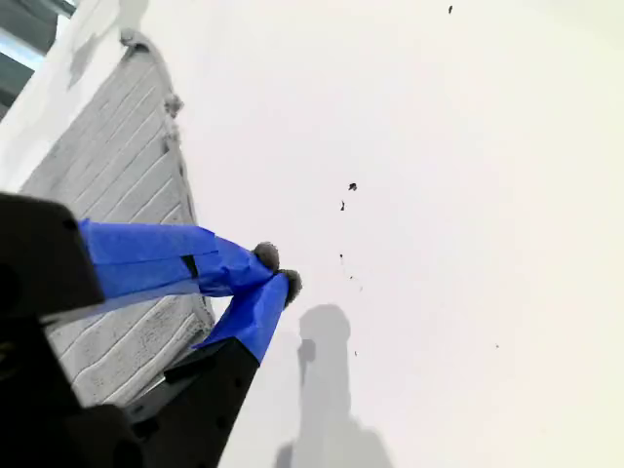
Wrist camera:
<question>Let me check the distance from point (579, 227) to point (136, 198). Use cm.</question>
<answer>24.0 cm</answer>
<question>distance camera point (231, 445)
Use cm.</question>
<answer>16.1 cm</answer>
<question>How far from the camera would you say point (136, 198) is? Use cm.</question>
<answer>27.3 cm</answer>
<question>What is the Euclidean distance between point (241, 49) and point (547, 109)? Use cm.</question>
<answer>18.9 cm</answer>
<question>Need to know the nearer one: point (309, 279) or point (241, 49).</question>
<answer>point (309, 279)</answer>
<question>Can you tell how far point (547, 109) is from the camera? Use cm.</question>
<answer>13.1 cm</answer>
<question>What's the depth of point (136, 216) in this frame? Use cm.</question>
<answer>26.4 cm</answer>
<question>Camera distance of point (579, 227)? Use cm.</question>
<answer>11.5 cm</answer>
